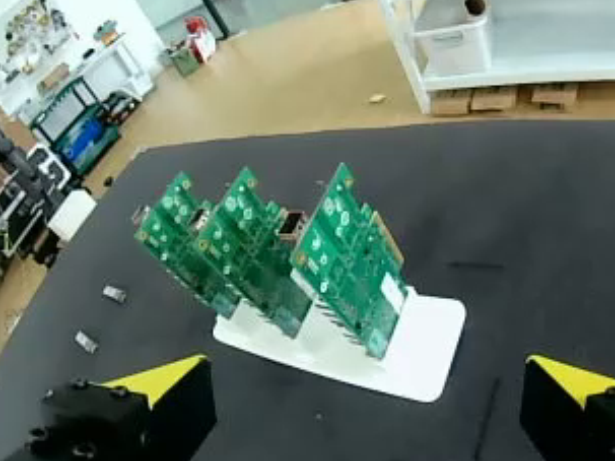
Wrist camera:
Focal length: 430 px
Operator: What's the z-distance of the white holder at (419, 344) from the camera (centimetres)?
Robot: 28.9 cm
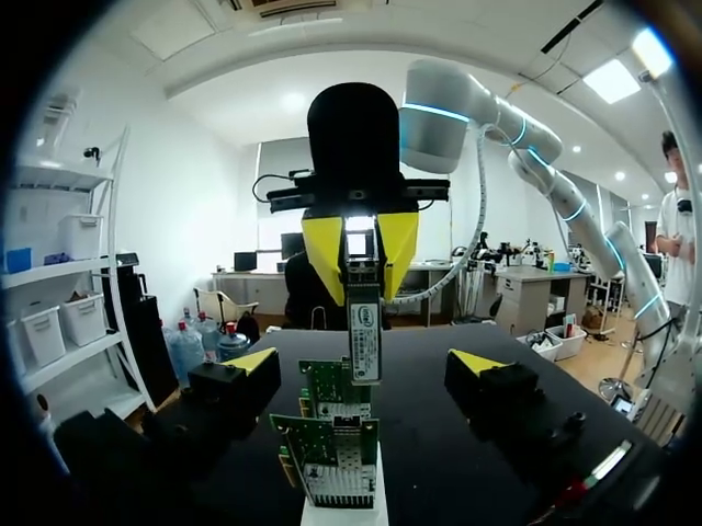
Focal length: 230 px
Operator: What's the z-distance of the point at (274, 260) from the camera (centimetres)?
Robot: 305.4 cm
